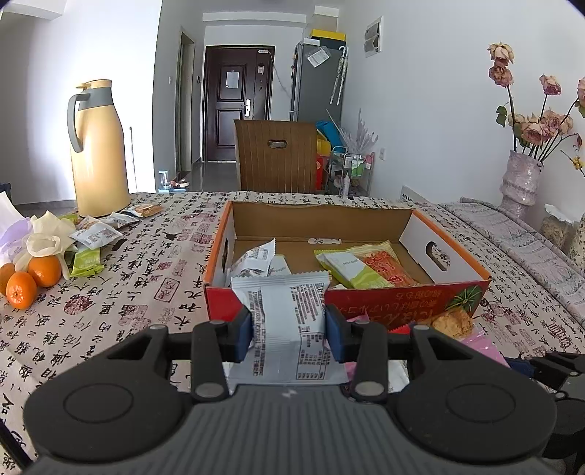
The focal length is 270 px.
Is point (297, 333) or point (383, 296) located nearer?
point (297, 333)

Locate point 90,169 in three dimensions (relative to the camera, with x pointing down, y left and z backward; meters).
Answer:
(-0.157, 0.427, -0.452)

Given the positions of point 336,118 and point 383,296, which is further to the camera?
point 336,118

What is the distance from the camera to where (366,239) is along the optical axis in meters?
0.475

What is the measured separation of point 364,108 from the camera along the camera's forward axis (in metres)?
2.158

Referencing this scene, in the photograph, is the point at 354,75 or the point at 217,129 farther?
the point at 217,129

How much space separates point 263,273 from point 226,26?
16.086 feet

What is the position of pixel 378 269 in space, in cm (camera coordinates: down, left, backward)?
(3.7, -12.6, -37.6)

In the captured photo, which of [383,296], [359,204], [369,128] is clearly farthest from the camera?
[369,128]

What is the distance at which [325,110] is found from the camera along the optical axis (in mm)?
2787

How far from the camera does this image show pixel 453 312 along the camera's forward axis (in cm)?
26.2

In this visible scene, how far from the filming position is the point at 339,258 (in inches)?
14.72

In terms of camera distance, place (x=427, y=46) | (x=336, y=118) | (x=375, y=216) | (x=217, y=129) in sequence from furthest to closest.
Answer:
(x=217, y=129)
(x=336, y=118)
(x=427, y=46)
(x=375, y=216)

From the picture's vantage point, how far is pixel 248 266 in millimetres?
267

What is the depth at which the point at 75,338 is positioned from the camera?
8.59 inches

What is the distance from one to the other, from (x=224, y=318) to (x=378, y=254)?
26.8 centimetres

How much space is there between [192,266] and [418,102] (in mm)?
1572

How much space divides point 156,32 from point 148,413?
294.3 centimetres

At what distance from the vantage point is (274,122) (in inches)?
45.12

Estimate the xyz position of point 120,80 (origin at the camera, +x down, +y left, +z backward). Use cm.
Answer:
(-158.2, 165.1, -192.6)

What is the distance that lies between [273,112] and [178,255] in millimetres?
4494

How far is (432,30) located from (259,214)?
1.539 meters

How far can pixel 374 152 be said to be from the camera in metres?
2.013
